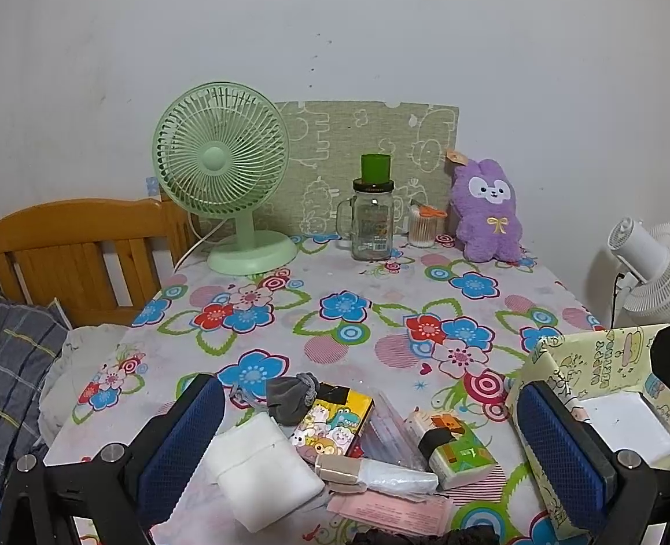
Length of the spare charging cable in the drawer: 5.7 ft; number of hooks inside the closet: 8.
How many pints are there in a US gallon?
Eight pints.
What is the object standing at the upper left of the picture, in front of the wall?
It is a light green electric fan.
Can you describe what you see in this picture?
A table with a floral cloth stands against a pale wall, holding a fan, a glass jar, a purple plush toy, an open box and a cluster of small packs and other items, with my dark gripper jaws at the bottom edges.
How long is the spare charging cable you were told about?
The spare charging cable is 5.7 ft long.
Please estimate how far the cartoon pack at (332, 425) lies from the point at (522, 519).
around 18.2 cm
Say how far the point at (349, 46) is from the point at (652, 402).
around 76.1 cm
